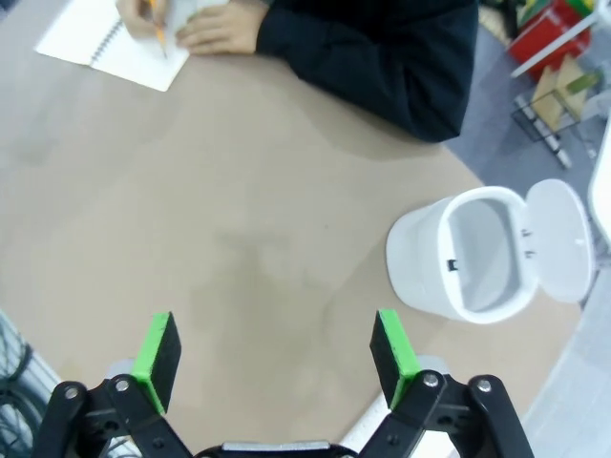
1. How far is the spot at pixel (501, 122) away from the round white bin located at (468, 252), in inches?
Around 58.0 in
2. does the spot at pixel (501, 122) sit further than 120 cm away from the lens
Yes
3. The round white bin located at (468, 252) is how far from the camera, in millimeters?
Around 435 mm
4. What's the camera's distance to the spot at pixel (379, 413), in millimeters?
Around 407 mm
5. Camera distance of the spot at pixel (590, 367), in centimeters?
Around 114.6 cm
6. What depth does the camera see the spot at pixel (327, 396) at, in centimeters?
Around 40.6 cm
